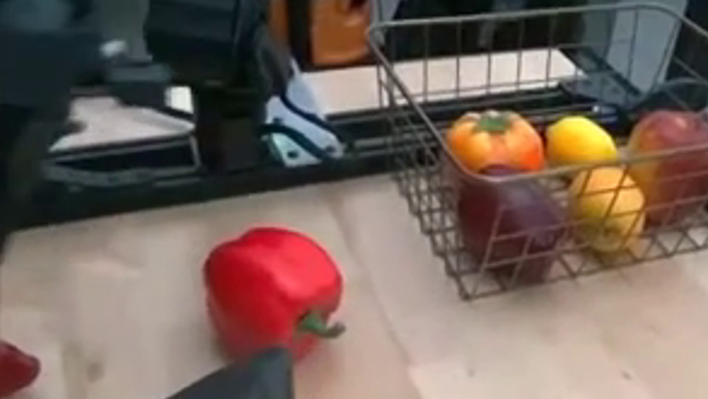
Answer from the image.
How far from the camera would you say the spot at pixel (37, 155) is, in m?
Estimated at 0.380 metres.
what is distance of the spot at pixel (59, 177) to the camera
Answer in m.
It's about 0.596 metres away.
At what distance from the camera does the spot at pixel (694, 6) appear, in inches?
77.0 inches, roughly.
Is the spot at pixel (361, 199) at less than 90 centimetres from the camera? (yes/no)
yes
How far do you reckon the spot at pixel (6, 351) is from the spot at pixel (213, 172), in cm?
Just about 21.7 centimetres.
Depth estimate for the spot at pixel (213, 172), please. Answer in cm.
That's 62.9 centimetres.
